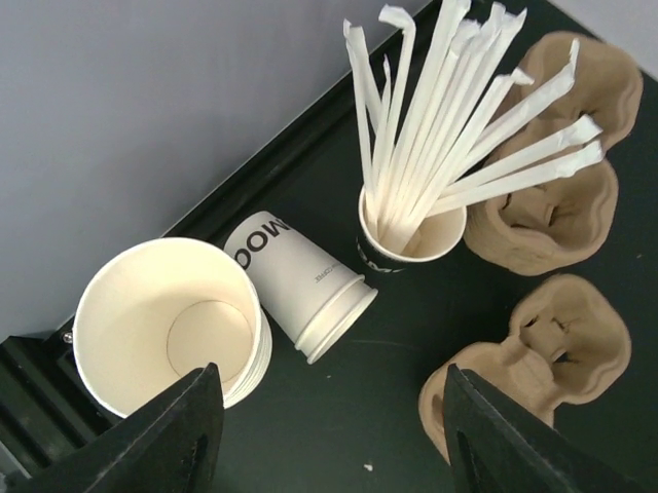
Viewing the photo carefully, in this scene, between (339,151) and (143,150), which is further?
(339,151)

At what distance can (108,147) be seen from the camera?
0.298 meters

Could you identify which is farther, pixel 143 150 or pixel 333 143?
pixel 333 143

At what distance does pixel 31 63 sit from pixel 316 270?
227 mm

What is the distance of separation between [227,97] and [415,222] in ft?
0.674

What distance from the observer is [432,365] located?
0.401 m

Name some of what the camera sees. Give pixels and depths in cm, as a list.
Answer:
- white cup [307, 288]: 33.2 cm
- pulp carrier [536, 355]: 36.3 cm

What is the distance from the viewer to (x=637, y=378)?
413 millimetres

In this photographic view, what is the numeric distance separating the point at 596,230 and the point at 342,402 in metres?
0.270

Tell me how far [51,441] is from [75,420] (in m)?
0.024

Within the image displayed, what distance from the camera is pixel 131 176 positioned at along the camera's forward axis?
13.46 inches

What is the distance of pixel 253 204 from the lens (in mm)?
449

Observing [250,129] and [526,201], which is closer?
[526,201]

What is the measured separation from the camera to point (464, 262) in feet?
1.419

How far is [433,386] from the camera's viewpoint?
0.349 meters

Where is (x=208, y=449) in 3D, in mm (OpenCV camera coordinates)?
(-26, 42, 85)

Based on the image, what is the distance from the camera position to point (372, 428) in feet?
1.254

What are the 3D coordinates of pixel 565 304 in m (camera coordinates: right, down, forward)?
(0.236, 0.055, 0.400)
